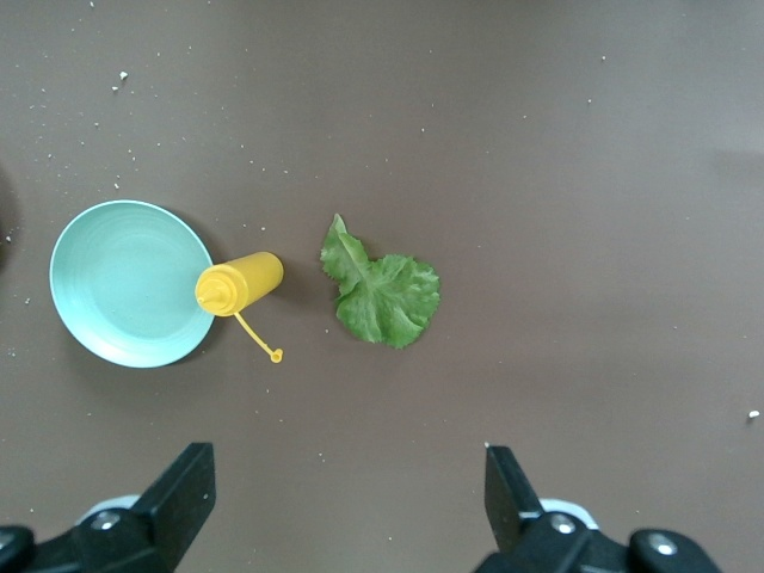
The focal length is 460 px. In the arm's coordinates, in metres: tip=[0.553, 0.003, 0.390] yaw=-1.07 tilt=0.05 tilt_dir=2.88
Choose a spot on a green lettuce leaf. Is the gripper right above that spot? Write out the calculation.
Green lettuce leaf: pixel (388, 301)
Spot straight below the gripper: (384, 289)
Gap right in the picture ≈ 0.004 m
Gap up in the picture ≈ -0.015 m
Picture right, in the arm's axes = (cos(yaw), sin(yaw)) = (cos(-1.07), sin(-1.07)) = (0.480, -0.877)
Picture up, in the arm's axes = (-sin(yaw), cos(yaw)) = (0.877, 0.480)
Move = gap right × picture right + gap up × picture up = 0.004 × (0.480, -0.877) + (-0.015) × (0.877, 0.480) = (-0.011, -0.011) m
Goal = tip + move = (0.553, 0.003) + (-0.011, -0.011) = (0.542, -0.008) m
Distance to move = √((-0.011)² + (-0.011)²) = 0.016 m
Lined up (within 0.02 m)? 0.016 < 0.02, so yes
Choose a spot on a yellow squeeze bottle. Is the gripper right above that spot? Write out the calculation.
Yellow squeeze bottle: pixel (232, 285)
Spot straight below the gripper: (384, 289)
Gap right in the picture ≈ -0.128 m
Gap up in the picture ≈ 0.026 m
Picture right, in the arm's axes = (cos(yaw), sin(yaw)) = (cos(-1.07), sin(-1.07)) = (0.480, -0.877)
Picture up, in the arm's axes = (-sin(yaw), cos(yaw)) = (0.877, 0.480)
Move = gap right × picture right + gap up × picture up = -0.128 × (0.480, -0.877) + 0.026 × (0.877, 0.480) = (-0.039, 0.125) m
Goal = tip + move = (0.553, 0.003) + (-0.039, 0.125) = (0.514, 0.128) m
Distance to move = √((-0.039)² + 0.125²) = 0.131 m
Lined up (within 0.02 m)? 0.131 ≥ 0.02, so no
